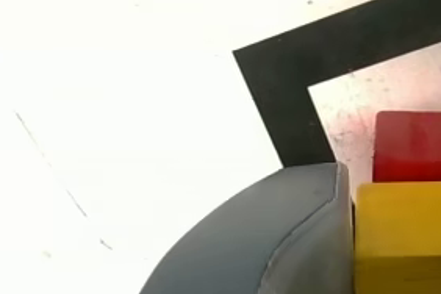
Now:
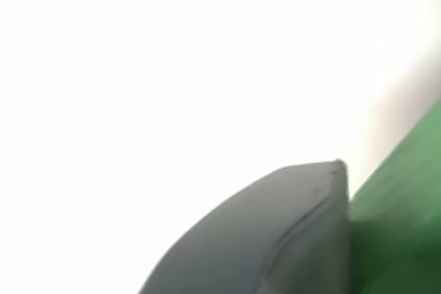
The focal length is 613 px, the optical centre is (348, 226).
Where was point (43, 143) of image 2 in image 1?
out of view
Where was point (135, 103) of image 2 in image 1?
out of view
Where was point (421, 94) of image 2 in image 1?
out of view
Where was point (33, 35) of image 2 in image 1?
out of view
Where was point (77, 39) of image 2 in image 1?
out of view
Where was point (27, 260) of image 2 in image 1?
out of view
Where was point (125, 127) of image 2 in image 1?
out of view
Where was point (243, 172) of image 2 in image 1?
out of view
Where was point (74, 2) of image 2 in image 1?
out of view
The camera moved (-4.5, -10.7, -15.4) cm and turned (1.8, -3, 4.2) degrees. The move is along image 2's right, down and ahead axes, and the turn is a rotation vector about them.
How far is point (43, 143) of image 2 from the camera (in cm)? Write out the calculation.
Match in image 1: out of view, so can't triangulate
Estimated depth ≈ 30.6 cm
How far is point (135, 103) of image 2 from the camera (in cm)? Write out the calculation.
Match in image 1: out of view, so can't triangulate
Estimated depth ≈ 29.3 cm
